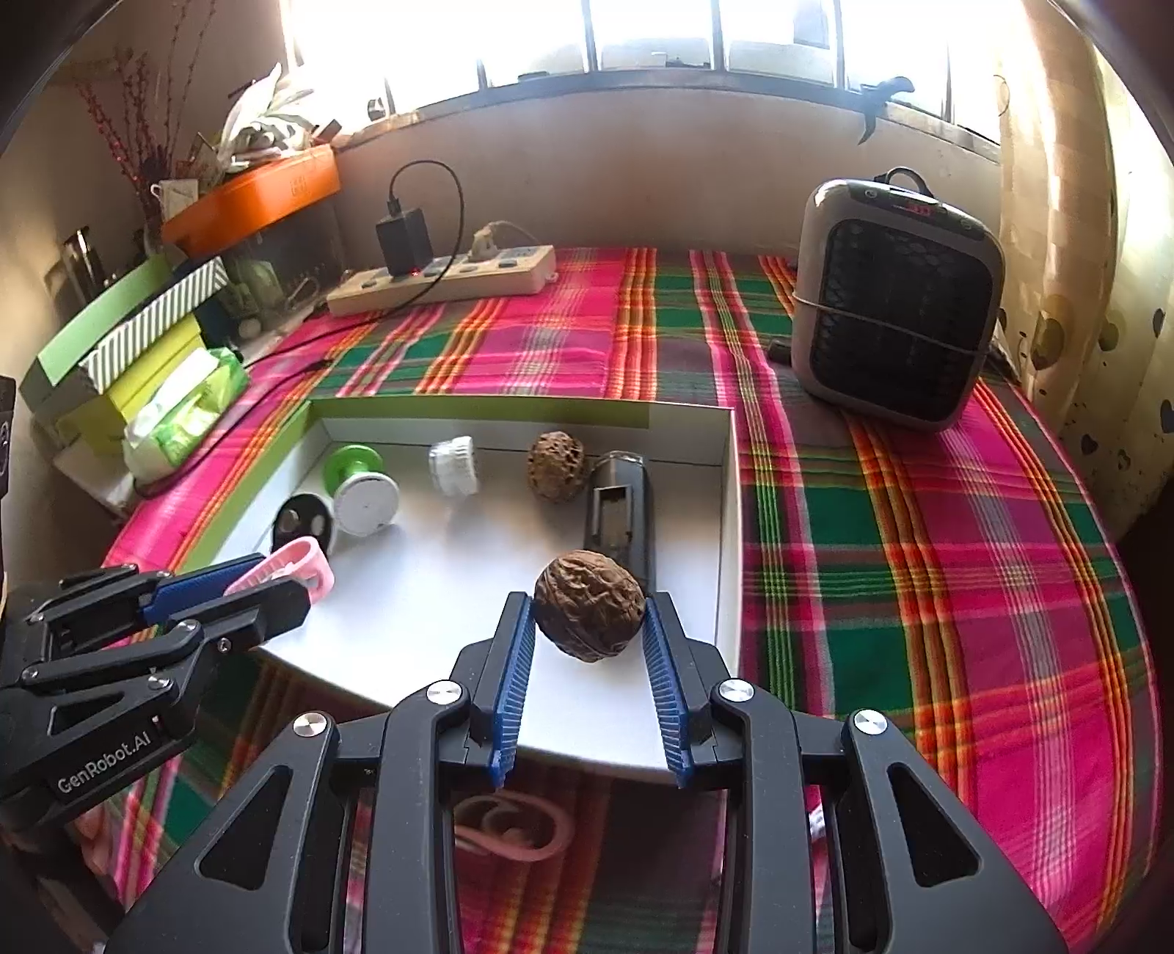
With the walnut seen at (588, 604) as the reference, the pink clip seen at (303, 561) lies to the left in the picture.
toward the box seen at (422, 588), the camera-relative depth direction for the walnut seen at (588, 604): farther
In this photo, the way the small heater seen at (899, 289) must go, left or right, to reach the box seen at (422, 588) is left.
